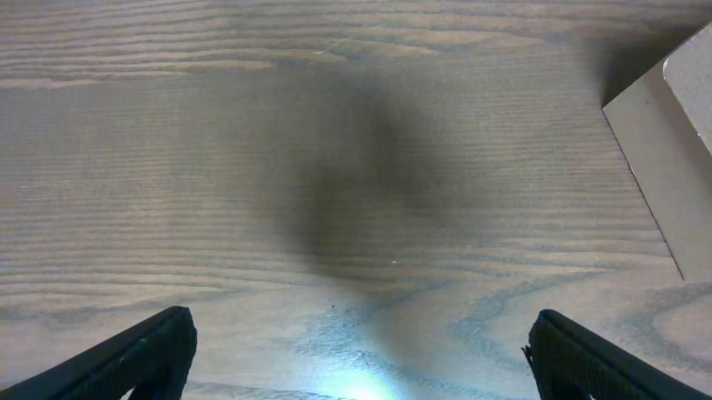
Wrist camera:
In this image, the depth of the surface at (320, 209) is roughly 0.273m.
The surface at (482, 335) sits 0.245m from the camera.
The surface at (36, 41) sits 0.330m from the camera.
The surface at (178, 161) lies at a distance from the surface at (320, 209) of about 0.125m.
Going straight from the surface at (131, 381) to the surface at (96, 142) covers 0.301m.
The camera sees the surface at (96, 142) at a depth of 0.301m.
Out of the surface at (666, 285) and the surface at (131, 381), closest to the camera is the surface at (131, 381).
